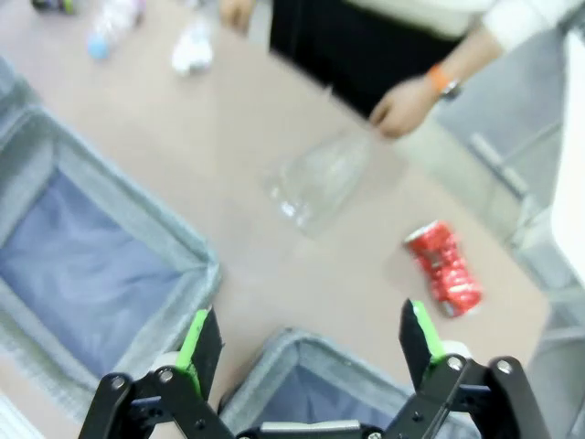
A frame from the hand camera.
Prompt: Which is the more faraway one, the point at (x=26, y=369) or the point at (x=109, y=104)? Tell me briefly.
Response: The point at (x=109, y=104) is the more distant one.

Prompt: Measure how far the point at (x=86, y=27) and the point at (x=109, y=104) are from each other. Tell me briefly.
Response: The distance is about 19.6 centimeters.

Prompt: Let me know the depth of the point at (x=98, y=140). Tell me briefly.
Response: 37.7 centimeters.

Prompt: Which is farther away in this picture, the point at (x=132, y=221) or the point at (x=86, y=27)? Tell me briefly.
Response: I think the point at (x=86, y=27).

